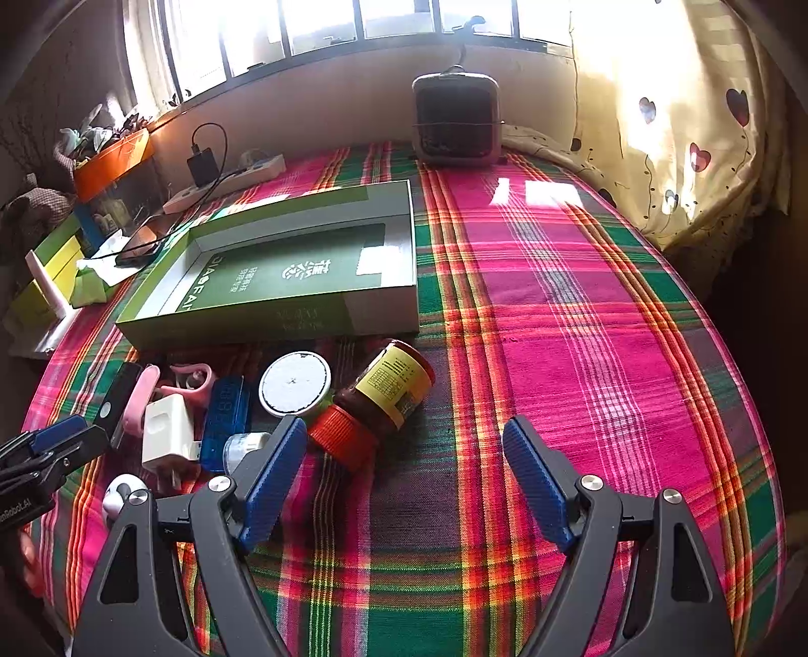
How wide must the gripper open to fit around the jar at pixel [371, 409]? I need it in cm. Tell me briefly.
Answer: I'd put it at 2.8 cm.
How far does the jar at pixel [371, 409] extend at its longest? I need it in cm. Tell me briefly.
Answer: I'd put the jar at pixel [371, 409] at 5.8 cm.
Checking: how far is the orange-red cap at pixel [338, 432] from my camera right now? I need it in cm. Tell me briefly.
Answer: Its depth is about 12.0 cm.
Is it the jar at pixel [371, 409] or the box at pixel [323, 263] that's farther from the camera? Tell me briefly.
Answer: The farther one is the box.
